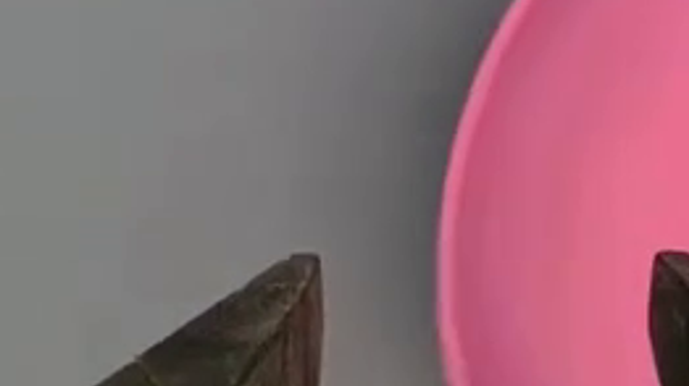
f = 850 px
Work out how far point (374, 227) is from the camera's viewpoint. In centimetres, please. 19.1 cm.
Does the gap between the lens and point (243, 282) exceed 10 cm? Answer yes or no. Yes.
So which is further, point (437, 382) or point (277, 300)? Point (437, 382).
